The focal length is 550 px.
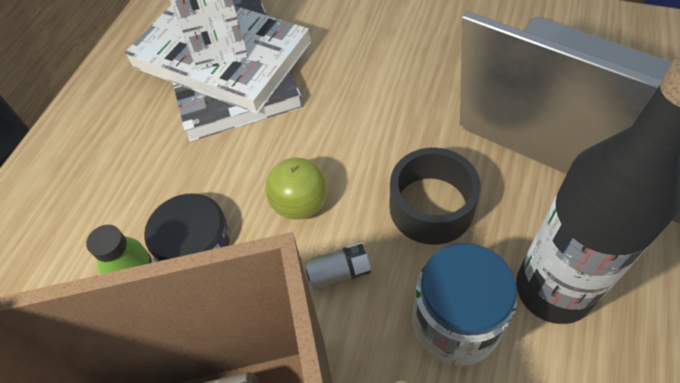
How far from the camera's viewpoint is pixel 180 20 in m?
0.61

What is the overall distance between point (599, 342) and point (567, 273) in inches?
4.67

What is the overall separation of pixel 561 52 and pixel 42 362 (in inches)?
17.91

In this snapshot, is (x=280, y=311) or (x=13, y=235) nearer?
(x=280, y=311)

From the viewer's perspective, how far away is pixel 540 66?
47.4cm

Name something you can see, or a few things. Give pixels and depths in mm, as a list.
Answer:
- can (186,227): 572 mm
- battery (337,266): 541 mm
- laptop (550,87): 493 mm

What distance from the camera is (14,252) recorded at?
610mm

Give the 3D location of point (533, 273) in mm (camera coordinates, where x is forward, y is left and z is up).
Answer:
(496, -174, -74)

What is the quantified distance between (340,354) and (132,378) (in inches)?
7.40

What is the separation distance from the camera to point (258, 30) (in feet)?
2.34

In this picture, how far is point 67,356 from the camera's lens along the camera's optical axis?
41.1cm

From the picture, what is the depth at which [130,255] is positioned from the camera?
487 mm

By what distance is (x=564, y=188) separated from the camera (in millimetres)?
407

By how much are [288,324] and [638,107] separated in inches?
13.36

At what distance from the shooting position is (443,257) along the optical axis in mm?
469

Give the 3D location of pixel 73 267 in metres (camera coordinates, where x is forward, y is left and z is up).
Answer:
(0.595, 0.289, -0.082)

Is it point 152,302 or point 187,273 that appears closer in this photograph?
point 187,273

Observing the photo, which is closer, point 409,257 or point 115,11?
point 409,257
